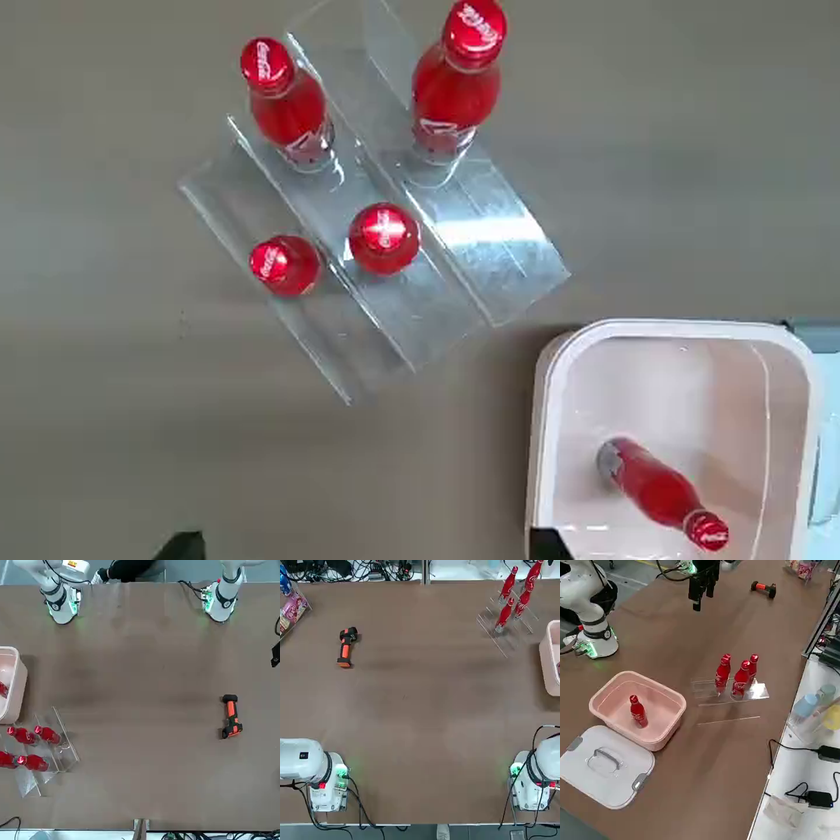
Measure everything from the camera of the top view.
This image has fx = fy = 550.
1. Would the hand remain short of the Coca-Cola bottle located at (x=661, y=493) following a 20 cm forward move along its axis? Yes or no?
Yes
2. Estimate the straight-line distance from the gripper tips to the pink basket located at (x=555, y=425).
My estimate: 34 cm.
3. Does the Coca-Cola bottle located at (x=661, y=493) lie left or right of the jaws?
The answer is right.
